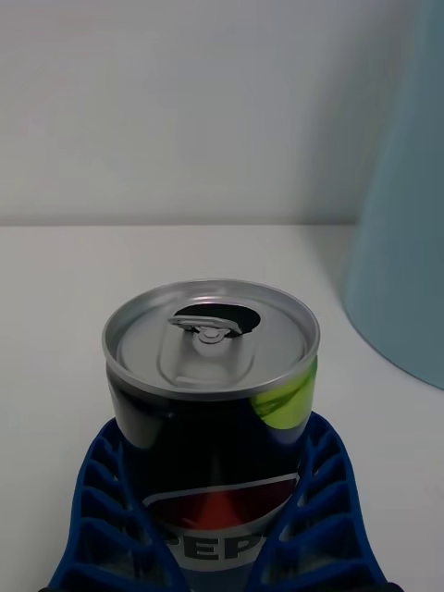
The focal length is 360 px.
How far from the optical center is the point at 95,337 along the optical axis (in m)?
0.233

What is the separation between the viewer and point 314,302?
25.7 cm

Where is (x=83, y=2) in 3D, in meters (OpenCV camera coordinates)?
(-0.084, -0.181, 0.221)

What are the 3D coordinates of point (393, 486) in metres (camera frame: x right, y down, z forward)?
(0.080, 0.087, 0.166)

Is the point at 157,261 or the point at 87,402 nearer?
the point at 87,402

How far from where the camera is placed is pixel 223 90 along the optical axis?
0.253 m

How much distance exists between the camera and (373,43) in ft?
0.759

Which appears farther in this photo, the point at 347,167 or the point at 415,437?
the point at 347,167

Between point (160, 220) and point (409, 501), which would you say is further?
point (160, 220)

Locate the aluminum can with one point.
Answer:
[213, 408]

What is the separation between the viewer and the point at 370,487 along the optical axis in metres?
0.165

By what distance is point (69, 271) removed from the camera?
0.282 metres

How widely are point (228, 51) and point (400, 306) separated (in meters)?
0.194

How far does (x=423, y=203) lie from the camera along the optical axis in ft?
0.530

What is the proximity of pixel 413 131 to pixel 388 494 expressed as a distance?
0.162 m

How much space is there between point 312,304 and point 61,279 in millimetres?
187

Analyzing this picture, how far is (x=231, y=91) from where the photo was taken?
0.828ft

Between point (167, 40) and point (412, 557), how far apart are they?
306 millimetres
